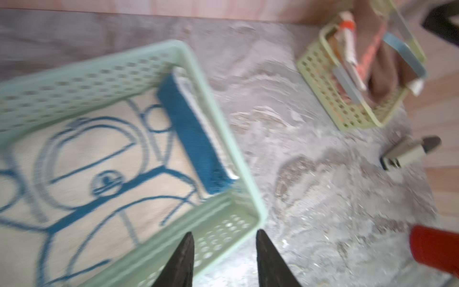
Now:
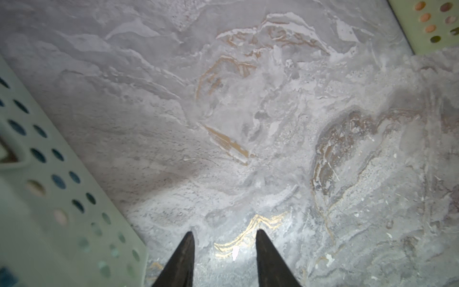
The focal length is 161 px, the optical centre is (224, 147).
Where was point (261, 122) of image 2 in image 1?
[248, 156]
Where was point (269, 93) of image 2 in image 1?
[253, 142]
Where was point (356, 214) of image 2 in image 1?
[303, 218]
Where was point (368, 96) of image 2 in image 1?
[309, 149]
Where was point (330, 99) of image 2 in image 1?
[287, 149]
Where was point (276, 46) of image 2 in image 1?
[258, 120]
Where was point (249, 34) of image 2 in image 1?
[245, 114]
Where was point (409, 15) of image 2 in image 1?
[331, 111]
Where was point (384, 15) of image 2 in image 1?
[318, 109]
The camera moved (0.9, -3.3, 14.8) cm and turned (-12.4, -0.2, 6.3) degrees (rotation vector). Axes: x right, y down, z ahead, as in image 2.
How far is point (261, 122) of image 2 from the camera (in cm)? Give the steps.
Match in image 1: (248, 156)
Lens distortion: small
Corrected for the turn = (248, 156) rotated by (12.4, 0.2, -6.3) degrees = (248, 118)
Parallax in x = 248 - 261 = -13 px
Pixels from centre = 248 - 224 = 24 px
Depth = (focal length · move right - pixels from centre · move ahead) / parallax = (161 · 0.9 - 24 · 14.8) / (-13) = (144.9 - 355.2) / (-13) = -210.3 / (-13) = 16.2 cm
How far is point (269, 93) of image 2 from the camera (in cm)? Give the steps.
Match in image 1: (253, 142)
Lens distortion: small
Corrected for the turn = (253, 142) rotated by (12.4, 0.2, -6.3) degrees = (252, 103)
Parallax in x = 252 - 269 = -17 px
Pixels from centre = 252 - 224 = 28 px
Depth = (focal length · move right - pixels from centre · move ahead) / parallax = (161 · 0.9 - 28 · 14.8) / (-17) = (144.9 - 414.4) / (-17) = -269.5 / (-17) = 15.9 cm
